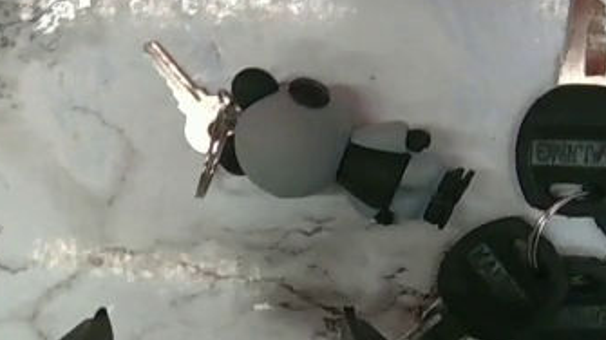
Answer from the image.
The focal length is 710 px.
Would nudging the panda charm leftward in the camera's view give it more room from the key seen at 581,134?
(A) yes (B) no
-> (A)
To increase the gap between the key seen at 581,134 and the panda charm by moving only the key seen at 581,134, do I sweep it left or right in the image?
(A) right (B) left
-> (A)
